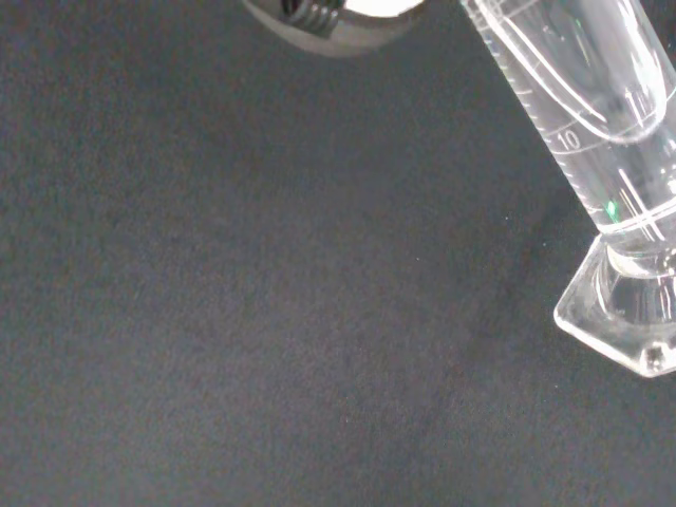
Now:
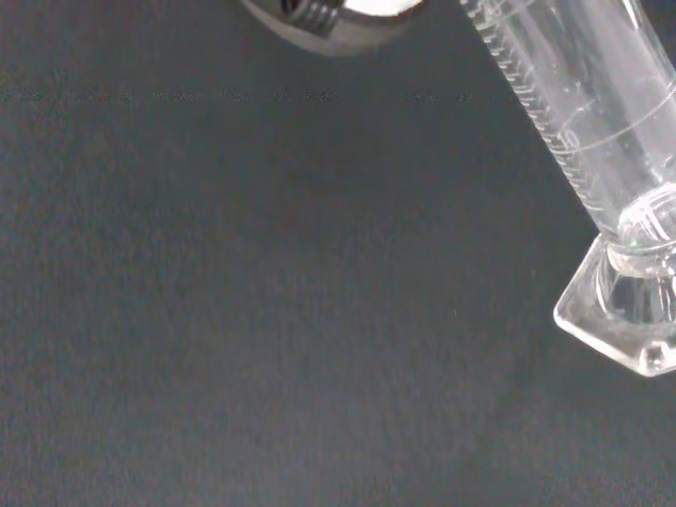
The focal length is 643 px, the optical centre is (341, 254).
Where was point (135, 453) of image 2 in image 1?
[64, 389]
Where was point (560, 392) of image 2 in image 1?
[527, 347]
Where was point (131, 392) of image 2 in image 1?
[60, 323]
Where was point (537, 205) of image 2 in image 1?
[517, 139]
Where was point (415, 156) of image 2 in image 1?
[383, 76]
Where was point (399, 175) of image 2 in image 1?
[364, 97]
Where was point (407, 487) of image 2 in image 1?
[356, 439]
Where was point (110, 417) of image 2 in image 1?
[37, 349]
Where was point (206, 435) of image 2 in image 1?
[141, 374]
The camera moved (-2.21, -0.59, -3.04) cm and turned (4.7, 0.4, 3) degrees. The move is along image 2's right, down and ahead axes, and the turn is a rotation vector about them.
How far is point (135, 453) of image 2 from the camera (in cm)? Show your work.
In image 1: (64, 389)
Lens distortion: small
Corrected for the turn = (64, 389) rotated by (-4.7, -0.4, -3) degrees = (62, 461)
Shift in x = 62 - 135 = -73 px
Pixels from centre = 62 - 341 = -279 px
Depth = (focal length * move right - pixels from centre * move ahead) / shift = (643 * (-2.21) - (-279) * (-3.04)) / (-73) = (-1421.03 - 848.16) / (-73) = -2269.19 / (-73) = 31.1 cm
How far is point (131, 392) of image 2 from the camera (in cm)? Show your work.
In image 1: (60, 323)
Lens distortion: small
Corrected for the turn = (60, 323) rotated by (-4.7, -0.4, -3) degrees = (56, 392)
Shift in x = 56 - 131 = -75 px
Pixels from centre = 56 - 341 = -285 px
Depth = (focal length * move right - pixels from centre * move ahead) / shift = (643 * (-2.21) - (-285) * (-3.04)) / (-75) = (-1421.03 - 866.4) / (-75) = -2287.43 / (-75) = 30.5 cm
